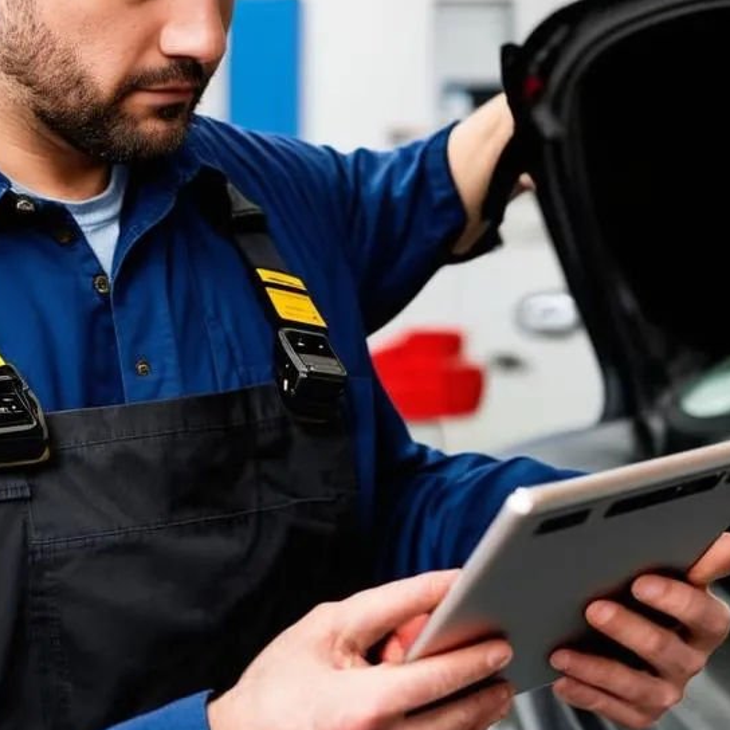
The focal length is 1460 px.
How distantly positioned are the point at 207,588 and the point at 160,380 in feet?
0.63

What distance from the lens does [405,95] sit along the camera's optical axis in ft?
30.9

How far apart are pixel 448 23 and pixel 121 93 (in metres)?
8.59

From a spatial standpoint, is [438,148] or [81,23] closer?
[81,23]

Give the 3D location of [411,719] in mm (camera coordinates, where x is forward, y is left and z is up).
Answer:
(1030, -31, -247)

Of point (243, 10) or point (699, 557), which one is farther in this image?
point (243, 10)

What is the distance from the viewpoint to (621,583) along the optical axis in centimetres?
121

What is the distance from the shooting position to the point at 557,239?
222 centimetres

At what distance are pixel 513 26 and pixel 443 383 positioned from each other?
476cm

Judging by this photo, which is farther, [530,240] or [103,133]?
[530,240]

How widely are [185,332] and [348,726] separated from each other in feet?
1.61

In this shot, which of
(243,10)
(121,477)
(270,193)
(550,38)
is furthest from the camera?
(243,10)

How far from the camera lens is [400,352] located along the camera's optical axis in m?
5.43

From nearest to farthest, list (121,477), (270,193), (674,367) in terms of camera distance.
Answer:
1. (121,477)
2. (270,193)
3. (674,367)

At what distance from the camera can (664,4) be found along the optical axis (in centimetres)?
176

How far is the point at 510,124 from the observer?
1.97 m

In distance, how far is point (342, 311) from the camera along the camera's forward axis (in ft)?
5.13

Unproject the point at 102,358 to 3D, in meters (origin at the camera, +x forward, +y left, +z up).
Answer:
(1.30, 0.24, 0.01)

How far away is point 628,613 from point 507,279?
26.9ft

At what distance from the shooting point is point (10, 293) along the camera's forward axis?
1.27 metres

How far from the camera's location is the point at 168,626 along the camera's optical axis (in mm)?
1243

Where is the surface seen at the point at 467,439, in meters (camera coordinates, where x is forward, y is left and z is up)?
(8.38, -0.58, -0.42)

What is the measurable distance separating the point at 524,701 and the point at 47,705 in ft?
3.73
